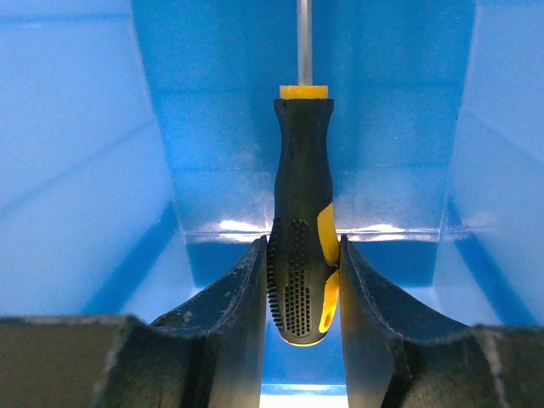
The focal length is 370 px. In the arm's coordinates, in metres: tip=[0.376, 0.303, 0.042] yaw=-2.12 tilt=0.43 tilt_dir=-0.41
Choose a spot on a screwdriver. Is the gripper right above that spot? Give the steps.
Screwdriver: at (302, 250)
Going straight down, the gripper lands at: (305, 245)
Offset right in the picture ≈ 0.000 m
Offset up in the picture ≈ 0.008 m
Picture right, in the arm's axes = (cos(yaw), sin(yaw)) = (cos(-2.12), sin(-2.12)) = (-0.522, -0.853)
Picture up, in the arm's axes = (-sin(yaw), cos(yaw)) = (0.853, -0.522)
Move = offset right × picture right + offset up × picture up = 0.000 × (-0.522, -0.853) + 0.008 × (0.853, -0.522) = (0.007, -0.004) m
Target = tip + move = (0.376, 0.303) + (0.007, -0.004) = (0.383, 0.299) m
Distance to move = √(0.007² + (-0.004)²) = 0.008 m
Lined up (within 0.02 m)? 0.008 < 0.02, so yes
